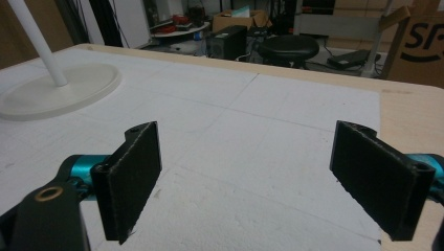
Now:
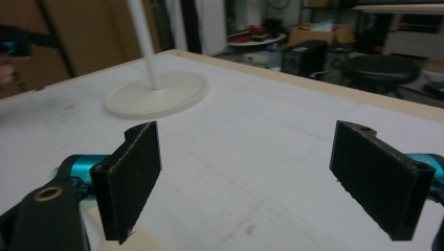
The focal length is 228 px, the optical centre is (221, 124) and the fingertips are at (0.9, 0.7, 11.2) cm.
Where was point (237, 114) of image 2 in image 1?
[149, 98]
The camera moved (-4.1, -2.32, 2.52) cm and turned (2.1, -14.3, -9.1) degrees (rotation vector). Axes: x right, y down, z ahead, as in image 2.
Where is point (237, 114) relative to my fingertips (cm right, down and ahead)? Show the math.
Match in image 1: (149, 98)
Lens distortion: small
Corrected for the turn = (149, 98) rotated by (-2.1, 14.3, 9.1) degrees = (212, 101)
Shift in x = 212 - 237 = -25 px
Pixels from centre = 212 - 221 = -9 px
Depth = (focal length · move right - pixels from centre · move ahead) / shift = (228 · (-4.1) - (-9) · 2.52) / (-25) = (-934.8 - (-22.68)) / (-25) = -912.12 / (-25) = 36.5 cm
Right of the camera ≈ 2.4 cm
Down from the camera ≈ -1.7 cm
Offset = (right, down, depth) - fingertips = (2.4, -1.7, 36.5) - (0.9, 0.7, 11.2) = (1.5, -2.4, 25.3) cm
Would the fingertips close on that exact spot? no
